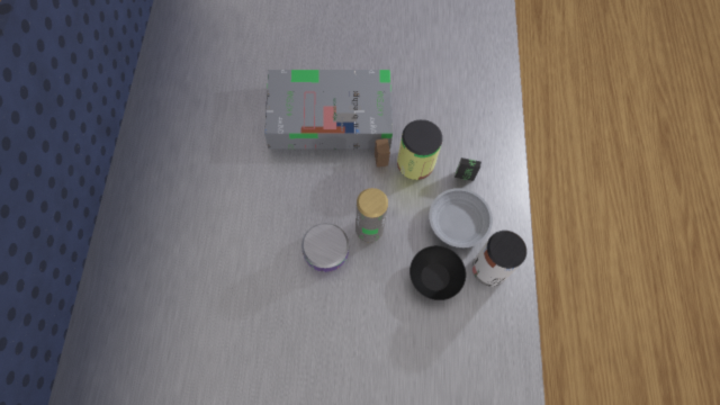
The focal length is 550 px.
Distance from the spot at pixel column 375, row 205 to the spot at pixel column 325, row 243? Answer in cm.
Approx. 13.4 centimeters
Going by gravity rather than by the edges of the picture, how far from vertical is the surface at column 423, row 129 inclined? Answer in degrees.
Approx. 90°
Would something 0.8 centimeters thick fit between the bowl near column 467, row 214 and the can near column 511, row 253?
Yes
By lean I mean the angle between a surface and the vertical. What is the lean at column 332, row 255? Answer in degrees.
Approx. 89°
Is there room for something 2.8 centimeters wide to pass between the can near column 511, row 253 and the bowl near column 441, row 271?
No
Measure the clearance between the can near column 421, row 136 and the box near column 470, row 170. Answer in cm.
Approx. 4.3 centimeters
